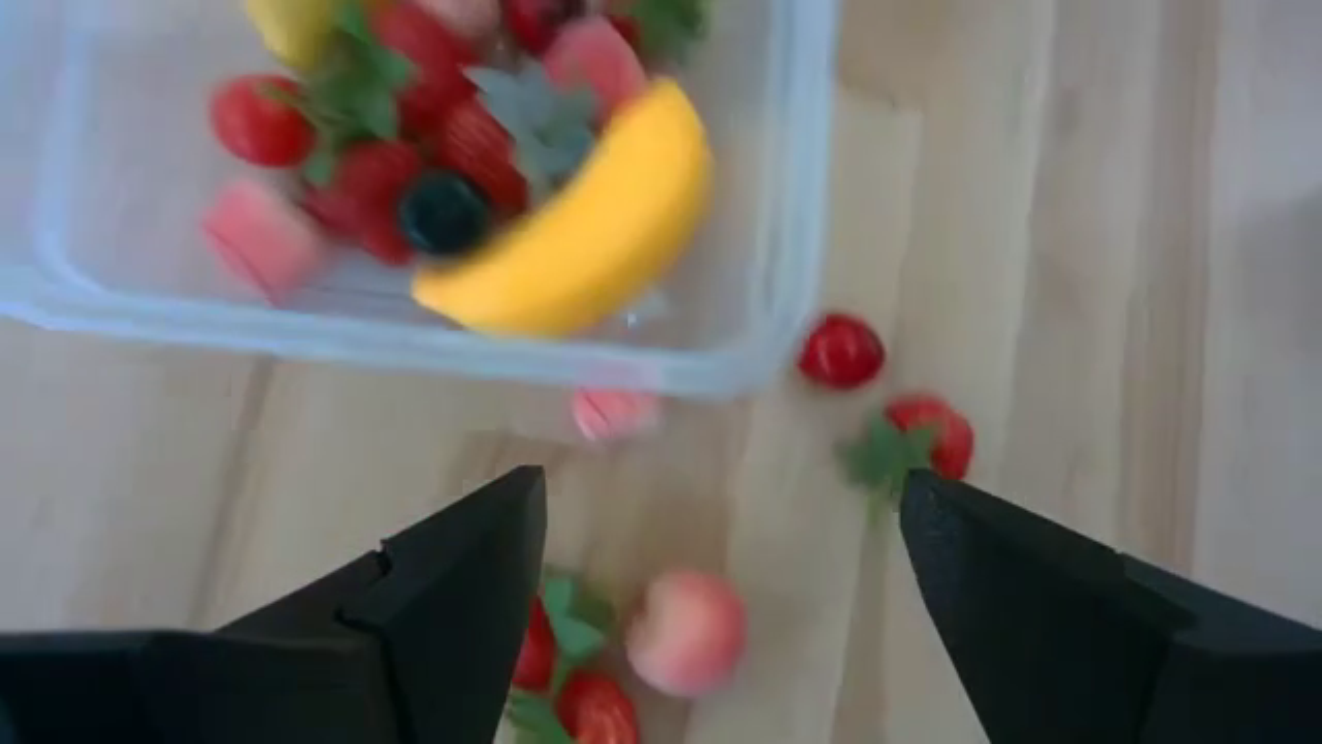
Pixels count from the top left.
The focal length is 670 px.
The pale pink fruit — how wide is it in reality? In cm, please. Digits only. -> 3.1
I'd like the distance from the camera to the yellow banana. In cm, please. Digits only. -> 19.5
